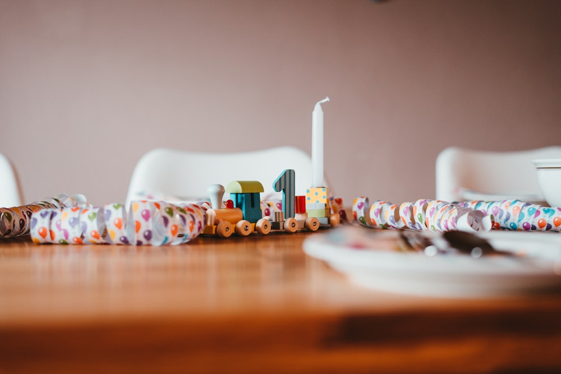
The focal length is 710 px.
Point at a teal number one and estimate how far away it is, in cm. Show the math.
Position in the image: (286, 191)
Opposite edges: (284, 170), (289, 217)
Apparent size = sqrt((289 - 284)^2 + (217 - 170)^2) = 47 px
Actual size: about 6.7 cm
Distance from the camera = focal length * actual size / apparent size = 710 * 6.7 / 47 = 101.2 cm
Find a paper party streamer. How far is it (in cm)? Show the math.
Position in the image: (119, 224)
Opposite edges: (30, 226), (203, 222)
Apparent size = sqrt((203 - 30)^2 + (226 - 222)^2) = 173 px
Actual size: about 20.4 cm
Distance from the camera = focal length * actual size / apparent size = 710 * 20.4 / 173 = 83.7 cm
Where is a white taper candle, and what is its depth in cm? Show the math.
Position in the image: (318, 144)
Opposite edges: (316, 187), (320, 100)
Apparent size = sqrt((320 - 316)^2 + (187 - 100)^2) = 87 px
Actual size: about 12.7 cm
Distance from the camera = focal length * actual size / apparent size = 710 * 12.7 / 87 = 103.6 cm
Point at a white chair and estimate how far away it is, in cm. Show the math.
Position in the image: (213, 170)
Opposite edges: (130, 178), (311, 165)
Apparent size = sqrt((311 - 130)^2 + (178 - 165)^2) = 181 px
Actual size: about 40.5 cm
Distance from the camera = focal length * actual size / apparent size = 710 * 40.5 / 181 = 158.9 cm
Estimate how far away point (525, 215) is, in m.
0.943
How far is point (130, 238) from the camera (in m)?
0.836
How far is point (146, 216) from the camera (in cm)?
81.2
